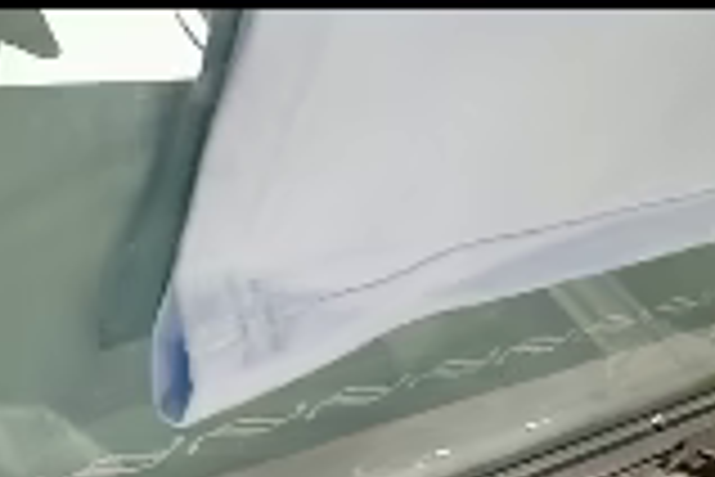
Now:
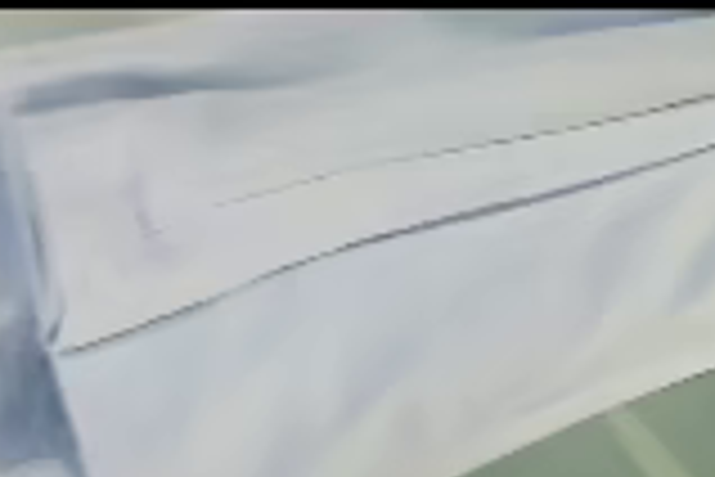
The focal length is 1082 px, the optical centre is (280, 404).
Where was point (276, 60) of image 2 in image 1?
out of view
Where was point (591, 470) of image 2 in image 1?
out of view
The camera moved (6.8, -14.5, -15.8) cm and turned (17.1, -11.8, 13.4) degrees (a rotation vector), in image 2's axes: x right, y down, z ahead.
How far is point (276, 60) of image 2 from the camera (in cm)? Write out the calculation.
Match in image 1: out of view, so can't triangulate
Estimated depth ≈ 24.0 cm
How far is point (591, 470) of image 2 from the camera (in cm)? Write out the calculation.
Match in image 1: out of view, so can't triangulate
Estimated depth ≈ 38.4 cm
